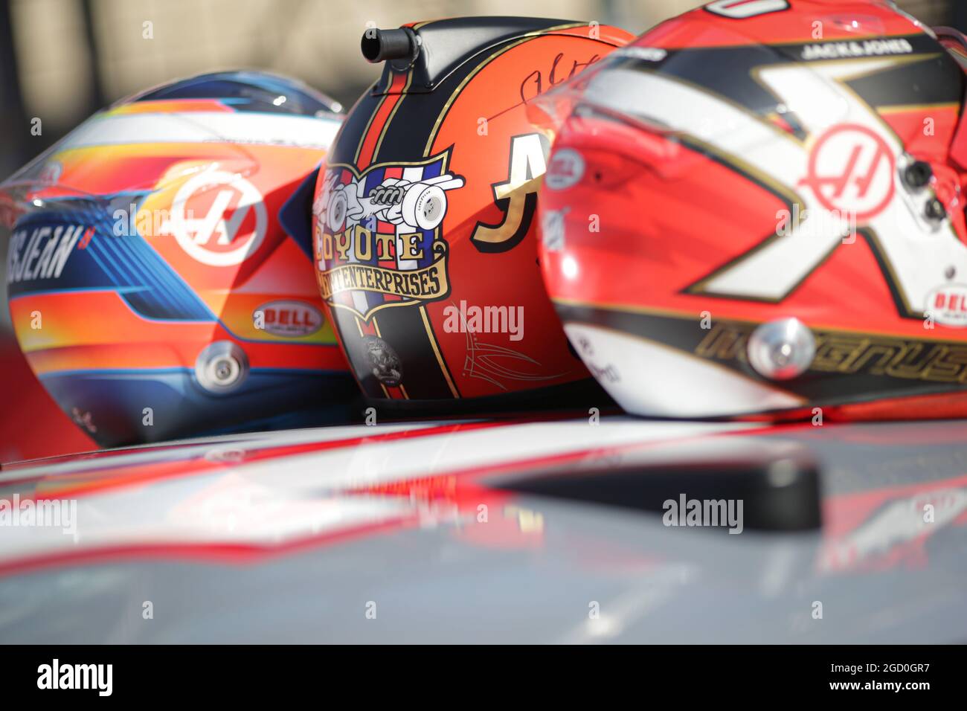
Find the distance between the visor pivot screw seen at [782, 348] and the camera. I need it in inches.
About 35.3 in.

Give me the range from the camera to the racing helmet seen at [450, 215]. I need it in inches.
About 39.8 in.

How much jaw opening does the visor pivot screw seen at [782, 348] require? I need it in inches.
About 1.6 in.

